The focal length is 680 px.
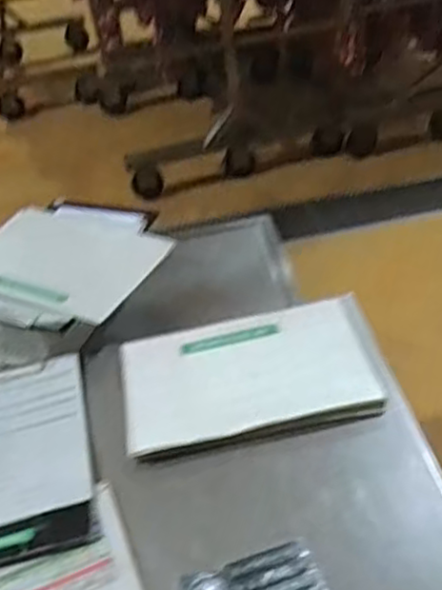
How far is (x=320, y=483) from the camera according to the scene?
2.584ft

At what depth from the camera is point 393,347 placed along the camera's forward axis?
2260mm

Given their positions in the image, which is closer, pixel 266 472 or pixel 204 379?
pixel 266 472

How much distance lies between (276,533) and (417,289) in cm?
185.8

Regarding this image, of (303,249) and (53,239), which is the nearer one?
(53,239)

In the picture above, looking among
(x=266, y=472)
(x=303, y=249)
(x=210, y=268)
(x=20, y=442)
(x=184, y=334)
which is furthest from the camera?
(x=303, y=249)

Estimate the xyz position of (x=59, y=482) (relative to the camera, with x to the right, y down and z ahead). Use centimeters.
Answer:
(-20.0, 23.3, 83.0)

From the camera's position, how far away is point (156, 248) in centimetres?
119.7

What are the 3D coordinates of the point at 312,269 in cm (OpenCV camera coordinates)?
(34.2, -9.3, 252.0)

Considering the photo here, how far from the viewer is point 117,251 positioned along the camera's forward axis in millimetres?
1195

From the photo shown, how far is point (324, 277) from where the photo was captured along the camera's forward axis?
2.505m

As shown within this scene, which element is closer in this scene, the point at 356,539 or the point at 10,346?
the point at 356,539

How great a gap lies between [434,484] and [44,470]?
0.484 metres

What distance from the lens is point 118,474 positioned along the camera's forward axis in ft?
2.736

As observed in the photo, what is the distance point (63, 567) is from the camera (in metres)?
0.743

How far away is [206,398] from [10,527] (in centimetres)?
29.3

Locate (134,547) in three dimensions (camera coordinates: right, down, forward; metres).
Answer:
(-0.098, 0.286, 0.747)

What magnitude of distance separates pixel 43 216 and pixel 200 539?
722 mm

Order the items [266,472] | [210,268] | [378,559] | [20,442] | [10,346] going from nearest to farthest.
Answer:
[378,559] → [266,472] → [20,442] → [10,346] → [210,268]

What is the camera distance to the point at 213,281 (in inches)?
53.05

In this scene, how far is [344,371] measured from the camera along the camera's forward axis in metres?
0.907

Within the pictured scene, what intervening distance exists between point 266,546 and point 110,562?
17.6 centimetres

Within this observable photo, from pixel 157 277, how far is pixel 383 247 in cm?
145.5
